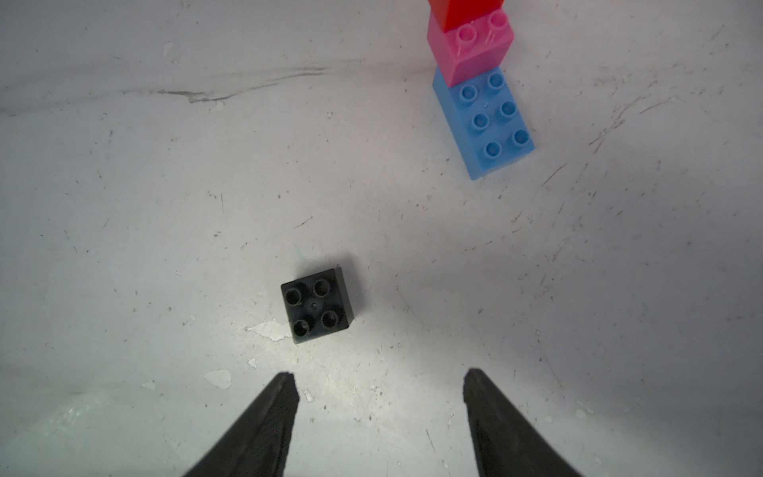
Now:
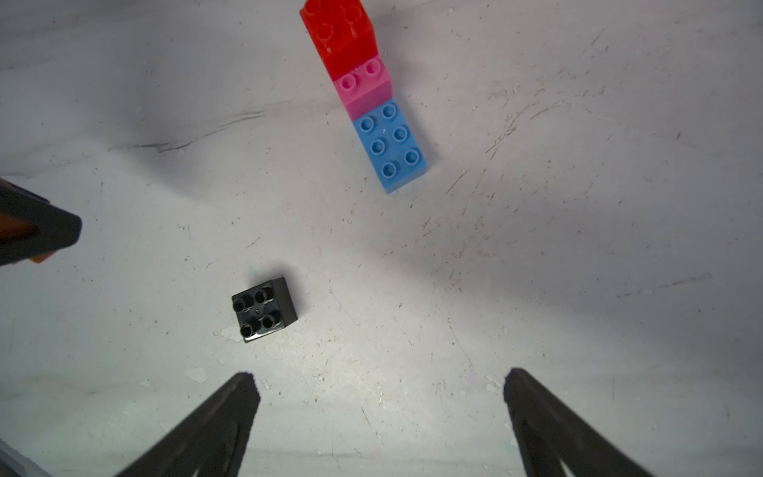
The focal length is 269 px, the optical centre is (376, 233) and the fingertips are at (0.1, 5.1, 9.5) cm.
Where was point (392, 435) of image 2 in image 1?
[462, 465]
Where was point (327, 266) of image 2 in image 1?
[395, 258]
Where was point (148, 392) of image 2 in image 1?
[152, 396]
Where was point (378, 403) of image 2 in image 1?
[447, 425]
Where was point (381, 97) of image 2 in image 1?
[490, 63]
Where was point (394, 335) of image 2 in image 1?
[471, 345]
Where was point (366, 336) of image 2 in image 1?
[437, 345]
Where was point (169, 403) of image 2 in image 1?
[180, 412]
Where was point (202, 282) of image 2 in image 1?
[235, 265]
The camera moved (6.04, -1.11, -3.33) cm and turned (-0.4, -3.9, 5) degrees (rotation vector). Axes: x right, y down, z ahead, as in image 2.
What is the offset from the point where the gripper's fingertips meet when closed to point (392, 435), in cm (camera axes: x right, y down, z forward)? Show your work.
Same point in image 1: (462, 465)
Lens distortion: small
Without the rotation = (462, 465) rotated by (0.4, 3.9, -5) degrees = (503, 459)
Parallax in x = 503 − 392 = 111 px
Pixels from centre = 503 − 376 = 127 px
Depth = (focal length × move right − pixels from centre × move ahead) / parallax = (269 × 6.04 − 127 × (-3.33)) / 111 = (1624.76 − (-422.91)) / 111 = 2047.67 / 111 = 18.4 cm
Right of the camera ≈ 1.1 cm
Down from the camera ≈ 12.9 cm
Offset = (right, down, depth) − fingertips = (1.1, 12.9, 18.4) − (0.1, 5.1, 9.5) = (1.0, 7.8, 8.9) cm
Between the fingers? no
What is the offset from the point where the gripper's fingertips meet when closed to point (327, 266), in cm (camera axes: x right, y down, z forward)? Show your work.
Same point in image 1: (395, 258)
Lens distortion: small
Without the rotation = (395, 258) rotated by (0.4, 3.9, -5) degrees = (416, 254)
Parallax in x = 416 − 327 = 89 px
Pixels from centre = 416 − 376 = 40 px
Depth = (focal length × move right − pixels from centre × move ahead) / parallax = (269 × 6.04 − 40 × (-3.33)) / 89 = (1624.76 − (-133.2)) / 89 = 1757.96 / 89 = 19.8 cm
Right of the camera ≈ -3.6 cm
Down from the camera ≈ 2.2 cm
Offset = (right, down, depth) − fingertips = (-3.6, 2.2, 19.8) − (0.1, 5.1, 9.5) = (-3.7, -2.9, 10.3) cm
Between the fingers? no
